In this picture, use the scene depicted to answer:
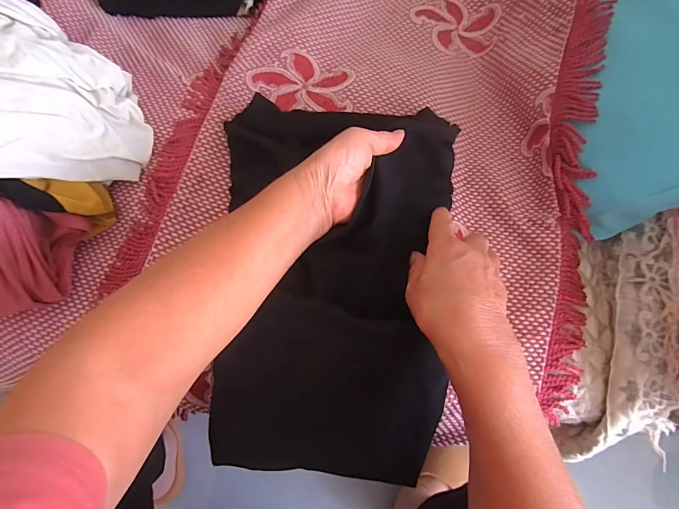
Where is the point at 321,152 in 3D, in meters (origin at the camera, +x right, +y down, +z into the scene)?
(-0.015, -0.088, 0.328)

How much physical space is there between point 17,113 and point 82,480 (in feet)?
1.011

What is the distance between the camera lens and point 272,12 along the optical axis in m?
0.483

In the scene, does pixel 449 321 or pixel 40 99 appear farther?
pixel 40 99

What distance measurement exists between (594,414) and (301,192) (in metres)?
0.367

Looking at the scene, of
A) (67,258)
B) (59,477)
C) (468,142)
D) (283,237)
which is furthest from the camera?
(468,142)

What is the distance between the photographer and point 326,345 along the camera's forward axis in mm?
353

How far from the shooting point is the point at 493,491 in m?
0.248

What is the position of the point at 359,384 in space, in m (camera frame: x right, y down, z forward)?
(0.019, 0.121, 0.355)

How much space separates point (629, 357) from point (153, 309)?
417mm

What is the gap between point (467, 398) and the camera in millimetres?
259

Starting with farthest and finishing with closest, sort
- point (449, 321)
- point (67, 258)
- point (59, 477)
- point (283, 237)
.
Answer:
1. point (67, 258)
2. point (283, 237)
3. point (449, 321)
4. point (59, 477)

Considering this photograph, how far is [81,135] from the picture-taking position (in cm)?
36.2

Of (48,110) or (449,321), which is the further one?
(48,110)

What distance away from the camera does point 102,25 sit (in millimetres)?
479

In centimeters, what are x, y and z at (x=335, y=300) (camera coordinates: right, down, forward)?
(-0.3, 4.3, 34.9)

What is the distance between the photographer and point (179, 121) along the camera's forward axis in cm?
41.8

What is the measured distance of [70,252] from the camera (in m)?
0.378

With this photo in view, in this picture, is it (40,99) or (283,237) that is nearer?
(283,237)

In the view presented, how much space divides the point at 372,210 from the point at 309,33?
0.276 meters

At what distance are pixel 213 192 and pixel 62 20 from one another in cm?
31.2

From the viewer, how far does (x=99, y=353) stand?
222mm

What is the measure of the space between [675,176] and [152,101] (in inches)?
20.77
